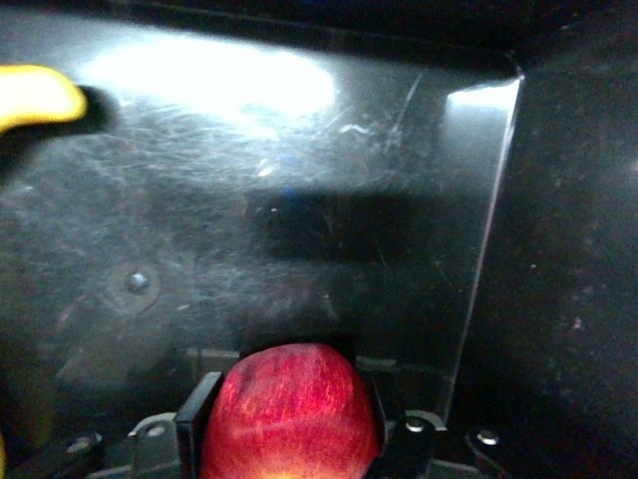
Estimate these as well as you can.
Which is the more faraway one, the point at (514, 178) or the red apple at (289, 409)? The point at (514, 178) is further.
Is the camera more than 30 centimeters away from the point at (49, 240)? no
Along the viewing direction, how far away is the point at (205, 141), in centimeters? 15.6 centimeters or so.
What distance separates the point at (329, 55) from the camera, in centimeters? Its depth is about 15.0 centimeters.
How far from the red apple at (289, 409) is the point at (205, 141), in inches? Looks like 4.2 inches.
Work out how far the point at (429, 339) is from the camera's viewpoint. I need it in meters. About 0.183 meters.
